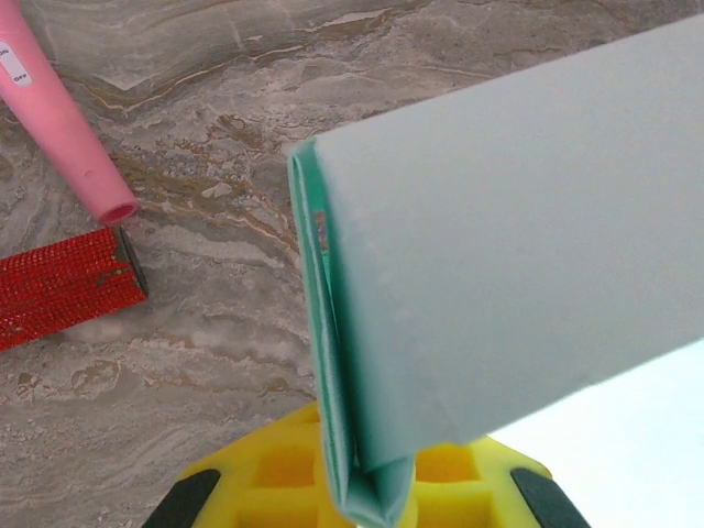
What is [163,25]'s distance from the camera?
0.893 ft

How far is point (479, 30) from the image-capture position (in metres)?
0.334

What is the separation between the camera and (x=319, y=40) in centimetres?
29.7

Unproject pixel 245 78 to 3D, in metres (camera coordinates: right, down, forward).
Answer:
(-0.071, -0.119, 0.274)

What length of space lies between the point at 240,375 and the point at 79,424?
2.96 inches

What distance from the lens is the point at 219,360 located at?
22.2 cm

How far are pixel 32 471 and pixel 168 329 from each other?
0.269ft

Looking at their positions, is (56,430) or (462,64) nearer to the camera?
(56,430)

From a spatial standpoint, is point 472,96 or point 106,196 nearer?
point 472,96

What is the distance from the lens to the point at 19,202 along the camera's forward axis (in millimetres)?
222

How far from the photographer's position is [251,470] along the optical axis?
0.208 feet

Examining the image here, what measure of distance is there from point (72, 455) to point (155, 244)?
107 mm

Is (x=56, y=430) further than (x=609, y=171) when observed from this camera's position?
Yes

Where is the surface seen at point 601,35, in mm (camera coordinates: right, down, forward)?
(208, -196, 365)

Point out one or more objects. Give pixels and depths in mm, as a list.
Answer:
- red glittery strip [62, 286]: 182 mm
- pink tube [62, 121]: 214 mm

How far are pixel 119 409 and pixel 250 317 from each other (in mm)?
75

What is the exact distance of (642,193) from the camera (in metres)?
0.053

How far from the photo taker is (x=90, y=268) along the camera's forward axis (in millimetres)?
186
